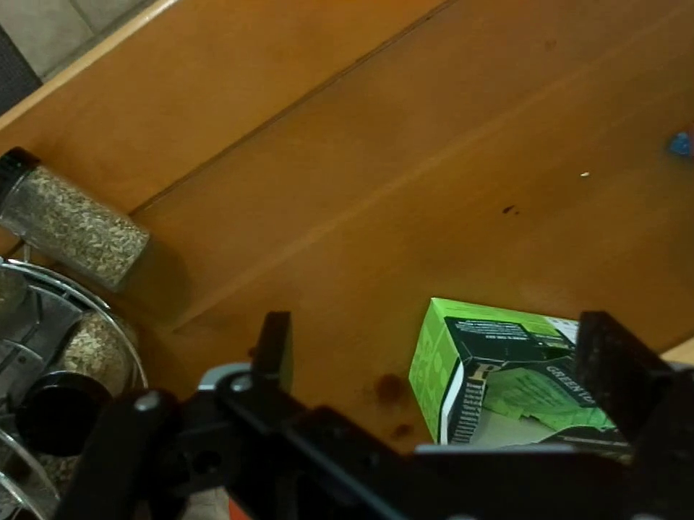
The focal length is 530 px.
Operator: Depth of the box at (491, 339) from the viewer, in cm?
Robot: About 33.1 centimetres from the camera.
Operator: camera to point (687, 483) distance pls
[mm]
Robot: Maybe 78 millimetres.
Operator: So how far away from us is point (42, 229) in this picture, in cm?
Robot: Around 29.8 centimetres.
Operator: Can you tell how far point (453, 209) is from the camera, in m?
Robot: It's about 0.355 metres away.
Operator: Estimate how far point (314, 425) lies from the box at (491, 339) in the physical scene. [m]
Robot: 0.257 metres
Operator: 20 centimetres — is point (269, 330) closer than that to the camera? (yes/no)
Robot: Yes
